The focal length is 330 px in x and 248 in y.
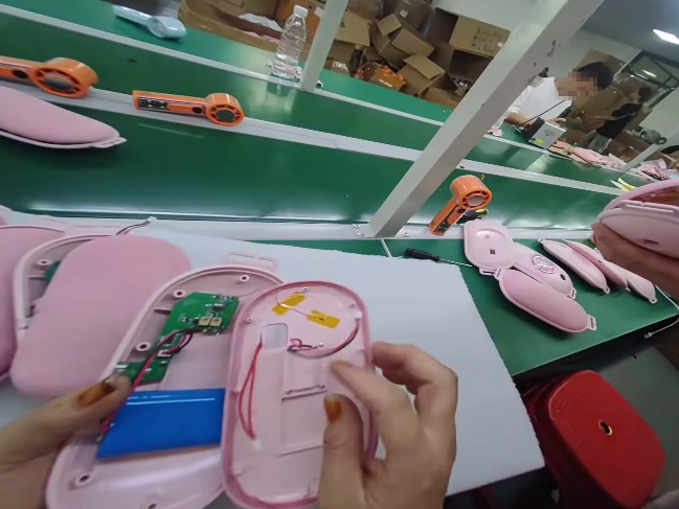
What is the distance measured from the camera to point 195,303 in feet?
0.891

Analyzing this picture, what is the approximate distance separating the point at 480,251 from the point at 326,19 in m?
0.848

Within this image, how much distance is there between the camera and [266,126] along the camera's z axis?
66.6 cm

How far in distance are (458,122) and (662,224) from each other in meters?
0.254

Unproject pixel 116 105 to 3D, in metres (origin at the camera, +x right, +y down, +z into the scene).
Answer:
(-0.352, -0.327, 0.616)

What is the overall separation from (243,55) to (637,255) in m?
1.409

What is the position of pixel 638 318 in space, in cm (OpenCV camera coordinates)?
(63.1, 19.3, 60.2)

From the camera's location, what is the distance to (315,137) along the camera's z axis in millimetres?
667

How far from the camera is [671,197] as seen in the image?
0.668 feet

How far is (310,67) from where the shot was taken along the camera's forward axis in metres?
0.883

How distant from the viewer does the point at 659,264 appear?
21.0 centimetres

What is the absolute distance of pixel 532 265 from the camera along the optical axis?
0.562 meters

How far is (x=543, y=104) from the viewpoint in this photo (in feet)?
5.193

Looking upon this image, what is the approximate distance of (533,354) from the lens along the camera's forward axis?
18.36 inches

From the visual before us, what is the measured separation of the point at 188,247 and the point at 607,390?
3.427ft

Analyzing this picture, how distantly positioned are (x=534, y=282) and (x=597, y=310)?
0.660 ft

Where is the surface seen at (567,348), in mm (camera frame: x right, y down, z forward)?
(368, 208, 497)
